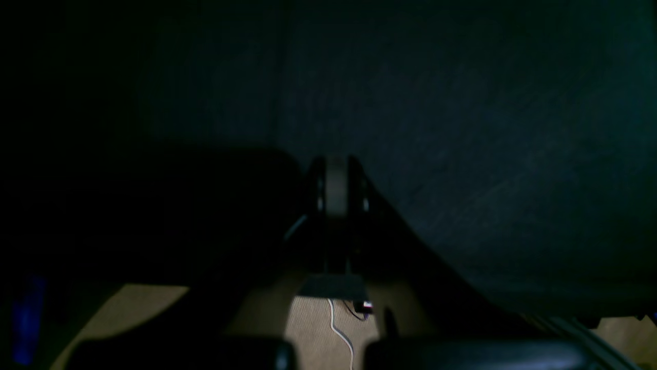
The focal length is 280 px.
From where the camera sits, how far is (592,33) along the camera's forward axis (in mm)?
128

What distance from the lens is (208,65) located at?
0.115 m

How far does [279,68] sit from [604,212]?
0.181 metres

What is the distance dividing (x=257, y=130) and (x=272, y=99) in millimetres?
15

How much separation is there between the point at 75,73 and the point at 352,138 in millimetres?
117

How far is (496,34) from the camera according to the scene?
0.123m

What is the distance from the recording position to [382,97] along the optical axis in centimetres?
12.4

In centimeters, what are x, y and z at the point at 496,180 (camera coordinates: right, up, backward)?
(7.9, 0.4, -13.6)

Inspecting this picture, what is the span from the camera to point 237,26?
0.372 feet

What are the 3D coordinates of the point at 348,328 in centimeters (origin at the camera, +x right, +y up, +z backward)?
(5.3, -50.4, -100.1)

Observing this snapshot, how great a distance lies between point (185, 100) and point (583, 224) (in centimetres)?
20.4

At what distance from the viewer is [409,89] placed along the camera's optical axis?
124 mm

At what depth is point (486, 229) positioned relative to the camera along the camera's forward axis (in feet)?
0.461

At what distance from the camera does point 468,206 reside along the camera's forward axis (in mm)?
137

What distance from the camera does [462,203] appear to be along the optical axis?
0.137 m

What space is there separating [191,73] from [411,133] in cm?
9.8

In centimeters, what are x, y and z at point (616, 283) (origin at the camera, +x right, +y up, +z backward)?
(16.0, -5.4, -15.5)

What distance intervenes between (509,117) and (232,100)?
0.416 ft
